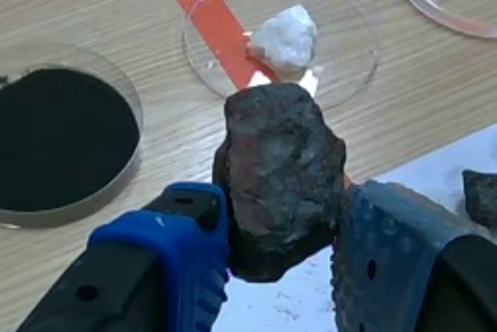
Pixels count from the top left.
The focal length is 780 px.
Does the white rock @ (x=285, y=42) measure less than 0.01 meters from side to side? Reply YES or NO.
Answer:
NO
